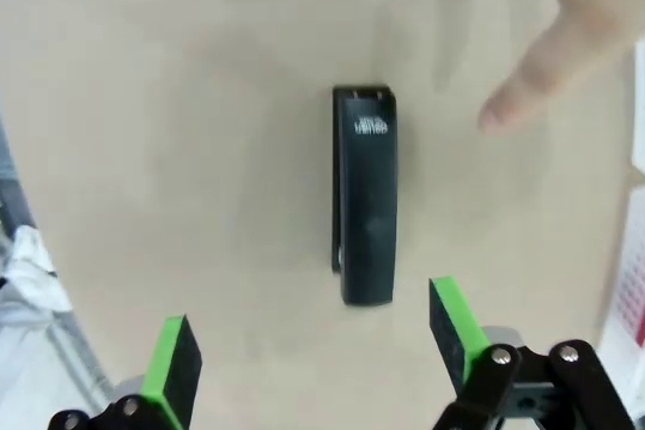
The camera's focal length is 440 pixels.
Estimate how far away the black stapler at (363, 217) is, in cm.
23.2
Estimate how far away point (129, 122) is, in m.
0.244
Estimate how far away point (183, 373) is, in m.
0.128
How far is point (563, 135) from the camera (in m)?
0.252
